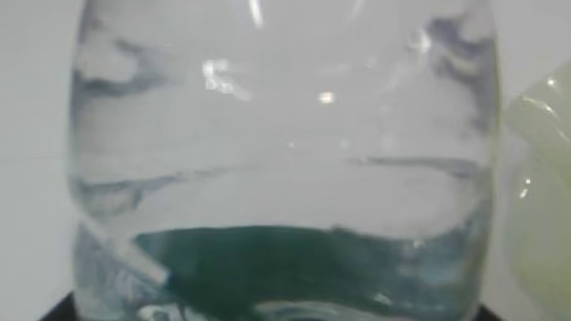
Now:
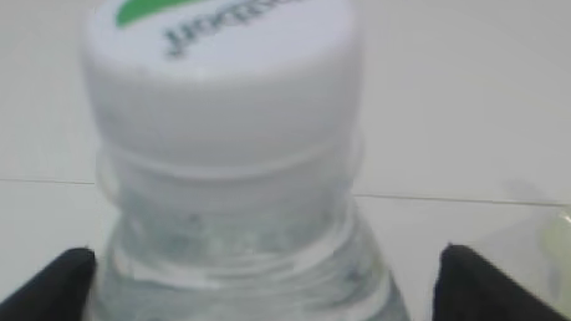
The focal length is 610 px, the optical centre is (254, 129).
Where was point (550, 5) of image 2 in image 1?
out of view
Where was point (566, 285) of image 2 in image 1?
[544, 157]
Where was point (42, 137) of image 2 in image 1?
[3, 119]
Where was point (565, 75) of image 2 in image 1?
out of view
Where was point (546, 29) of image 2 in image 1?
out of view
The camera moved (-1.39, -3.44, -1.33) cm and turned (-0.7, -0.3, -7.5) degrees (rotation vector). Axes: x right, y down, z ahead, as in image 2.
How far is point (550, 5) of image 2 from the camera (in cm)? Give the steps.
Match in image 1: out of view, so can't triangulate
Depth ≈ 52.9 cm
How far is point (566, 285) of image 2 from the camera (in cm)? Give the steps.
Match in image 1: (544, 157)
Lens distortion: small
Without the rotation = (544, 157) rotated by (0.7, 0.3, 7.5) degrees = (542, 187)
Shift in y = 187 - 285 = -98 px
Pixels from centre = 187 - 129 = 58 px
Depth = (focal length · move down - pixels from centre · move ahead) / shift = (610 · (-3.44) - 58 · (-1.33)) / (-98) = (-2098.4 - (-77.14)) / (-98) = -2021.26 / (-98) = 20.6 cm
